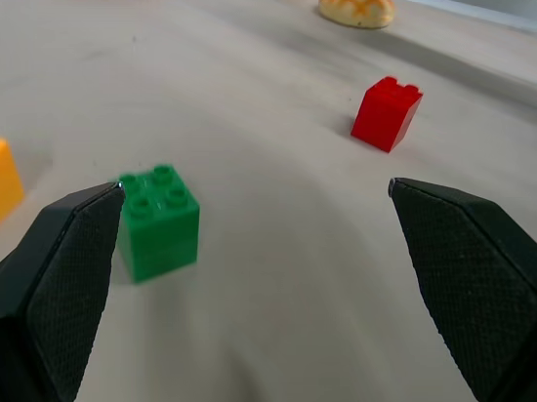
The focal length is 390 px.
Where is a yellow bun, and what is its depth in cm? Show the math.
Position in the image: (357, 6)
Edge pixels: (318, 2), (393, 11)
Apparent span = √((393 − 318)² + (11 − 2)²) = 76 px
Real span ≈ 9.3 cm
Depth = focal length × real span / apparent span = 390 × 9.3 / 76 = 47.7 cm
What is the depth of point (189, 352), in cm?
15.0
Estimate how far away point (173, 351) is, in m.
0.15
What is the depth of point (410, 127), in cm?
30.8
